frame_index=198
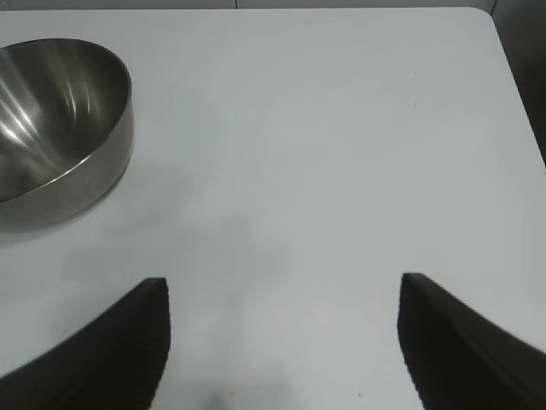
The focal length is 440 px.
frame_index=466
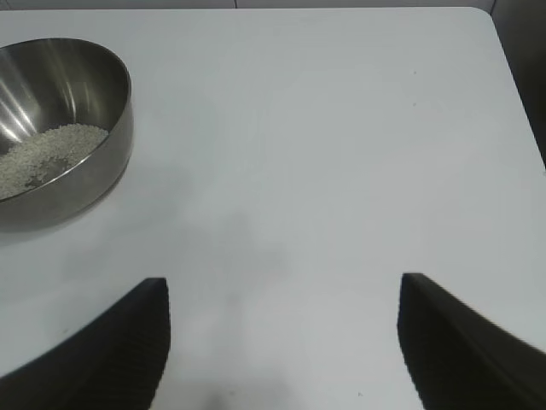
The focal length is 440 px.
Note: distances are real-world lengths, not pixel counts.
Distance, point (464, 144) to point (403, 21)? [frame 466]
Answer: 21 cm
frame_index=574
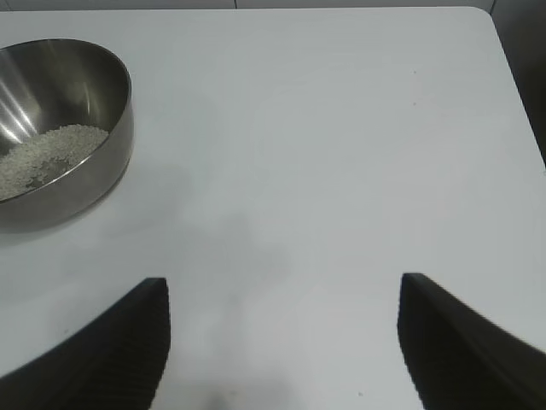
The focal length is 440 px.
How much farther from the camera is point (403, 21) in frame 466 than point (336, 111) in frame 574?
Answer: 10 cm
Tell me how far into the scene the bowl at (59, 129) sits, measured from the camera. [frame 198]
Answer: 42 cm
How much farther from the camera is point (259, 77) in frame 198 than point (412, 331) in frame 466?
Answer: 38 cm
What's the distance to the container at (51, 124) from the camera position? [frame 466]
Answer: 42 cm
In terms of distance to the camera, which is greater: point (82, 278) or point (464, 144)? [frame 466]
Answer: Point (464, 144)
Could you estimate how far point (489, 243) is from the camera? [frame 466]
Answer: 34 cm
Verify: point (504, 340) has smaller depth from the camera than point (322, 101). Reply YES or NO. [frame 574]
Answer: YES
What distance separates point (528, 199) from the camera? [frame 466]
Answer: 36 cm
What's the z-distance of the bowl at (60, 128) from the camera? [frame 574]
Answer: 42 cm
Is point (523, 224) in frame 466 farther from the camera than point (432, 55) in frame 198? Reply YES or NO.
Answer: NO
